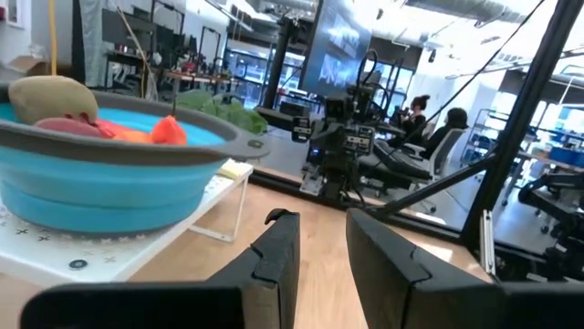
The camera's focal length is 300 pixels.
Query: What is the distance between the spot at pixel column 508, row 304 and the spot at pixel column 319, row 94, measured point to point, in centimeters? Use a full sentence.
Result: The distance from the spot at pixel column 508, row 304 to the spot at pixel column 319, row 94 is 131.6 cm.
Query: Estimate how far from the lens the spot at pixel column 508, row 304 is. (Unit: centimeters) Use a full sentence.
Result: The spot at pixel column 508, row 304 has a depth from the camera of 3.6 cm.
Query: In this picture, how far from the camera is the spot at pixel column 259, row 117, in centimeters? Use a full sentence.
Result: From the lens, the spot at pixel column 259, row 117 is about 55.9 cm away.
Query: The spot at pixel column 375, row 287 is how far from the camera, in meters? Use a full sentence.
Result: The spot at pixel column 375, row 287 appears at a camera distance of 0.078 m.
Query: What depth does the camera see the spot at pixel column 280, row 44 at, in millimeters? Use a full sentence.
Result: In this image, the depth of the spot at pixel column 280, row 44 is roughly 1306 mm.
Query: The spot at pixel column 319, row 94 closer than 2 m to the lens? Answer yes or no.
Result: Yes.
